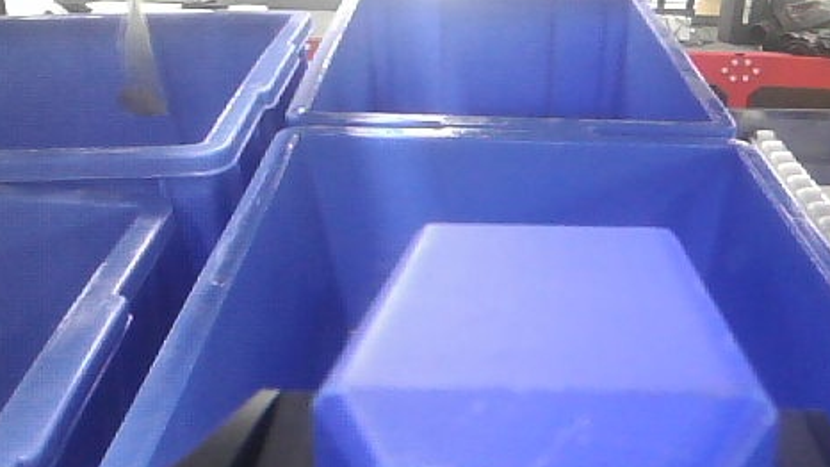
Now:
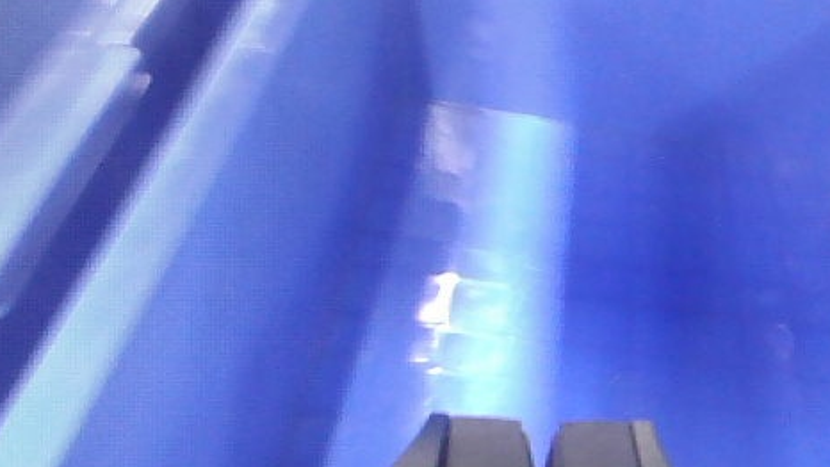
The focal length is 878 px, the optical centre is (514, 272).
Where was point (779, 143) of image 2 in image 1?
hidden
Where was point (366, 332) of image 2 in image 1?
out of view
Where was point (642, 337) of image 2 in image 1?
out of view
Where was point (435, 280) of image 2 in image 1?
hidden
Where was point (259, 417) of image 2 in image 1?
out of view
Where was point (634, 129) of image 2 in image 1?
hidden
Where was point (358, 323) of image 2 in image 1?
out of view
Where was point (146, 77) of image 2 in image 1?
[129, 316]
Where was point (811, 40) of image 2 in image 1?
hidden
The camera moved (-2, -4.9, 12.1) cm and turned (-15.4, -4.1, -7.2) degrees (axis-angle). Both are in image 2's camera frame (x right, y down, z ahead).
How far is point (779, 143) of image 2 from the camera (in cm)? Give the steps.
In image 1: hidden, so can't triangulate
Depth by eye: about 55.4 cm
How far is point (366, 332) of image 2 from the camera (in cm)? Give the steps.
In image 1: out of view, so can't triangulate
Depth by eye: about 43.0 cm
